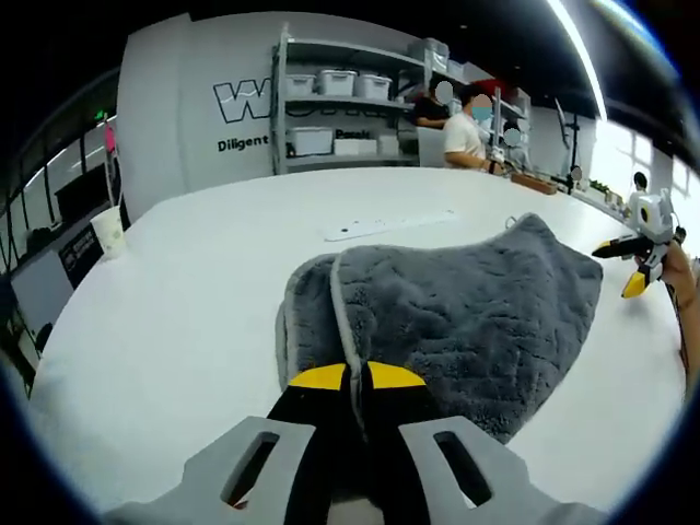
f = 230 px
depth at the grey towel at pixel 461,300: 0.153 m.
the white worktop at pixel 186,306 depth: 0.174 m.
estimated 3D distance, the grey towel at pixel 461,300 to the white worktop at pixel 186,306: 0.237 m.
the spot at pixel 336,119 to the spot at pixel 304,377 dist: 2.724 m.
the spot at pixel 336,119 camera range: 2.250 m.
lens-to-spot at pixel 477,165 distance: 1.163 m.
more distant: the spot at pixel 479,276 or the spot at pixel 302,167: The spot at pixel 302,167.
